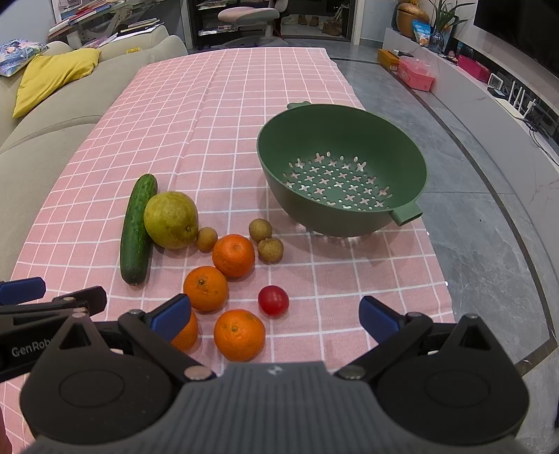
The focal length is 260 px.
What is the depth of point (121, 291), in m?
0.259
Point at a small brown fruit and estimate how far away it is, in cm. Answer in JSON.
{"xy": [270, 248], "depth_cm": 26.6}
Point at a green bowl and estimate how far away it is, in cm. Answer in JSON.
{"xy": [342, 170], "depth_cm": 36.4}
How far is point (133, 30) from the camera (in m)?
0.971
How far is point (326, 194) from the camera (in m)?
0.336
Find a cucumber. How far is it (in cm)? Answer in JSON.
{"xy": [136, 244], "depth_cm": 25.7}
